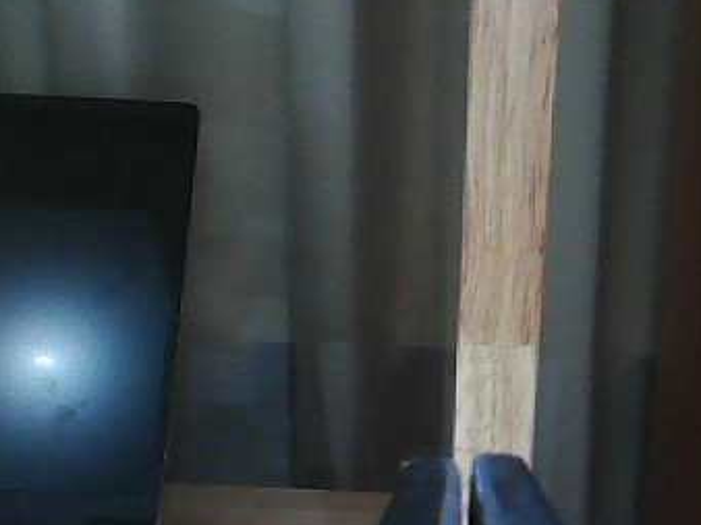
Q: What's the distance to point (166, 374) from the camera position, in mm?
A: I'd say 526 millimeters.
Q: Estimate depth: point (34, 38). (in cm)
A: 61.7 centimeters.
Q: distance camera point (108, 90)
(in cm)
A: Maybe 61.4 centimeters.
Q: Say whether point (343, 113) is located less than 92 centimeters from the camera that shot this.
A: yes
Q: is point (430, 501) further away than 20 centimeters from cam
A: no
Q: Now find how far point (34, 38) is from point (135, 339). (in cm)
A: 20.2 centimeters
